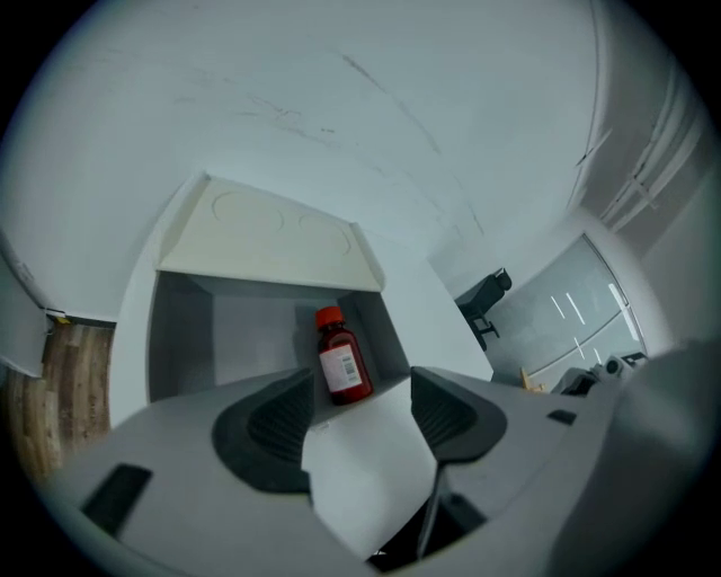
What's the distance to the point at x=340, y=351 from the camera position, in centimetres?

About 16.3 centimetres from the camera.

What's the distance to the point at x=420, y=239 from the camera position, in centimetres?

The point at x=420, y=239 sits about 62.4 centimetres away.

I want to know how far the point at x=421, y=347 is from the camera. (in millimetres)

Its depth is about 301 millimetres.

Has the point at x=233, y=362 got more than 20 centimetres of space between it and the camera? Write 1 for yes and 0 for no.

0

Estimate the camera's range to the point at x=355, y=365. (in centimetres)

The point at x=355, y=365 sits about 16.0 centimetres away.

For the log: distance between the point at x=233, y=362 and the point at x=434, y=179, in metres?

Best guess: 0.546 metres.

